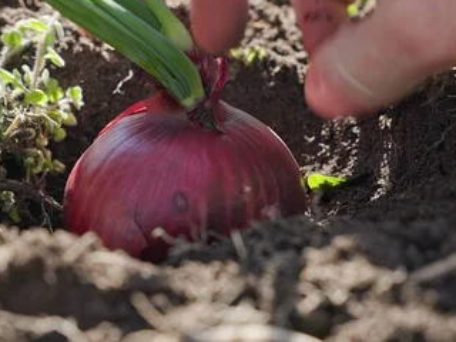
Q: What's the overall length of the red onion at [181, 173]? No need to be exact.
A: approximately 7 centimeters
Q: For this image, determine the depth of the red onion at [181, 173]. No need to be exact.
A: approximately 44 centimeters
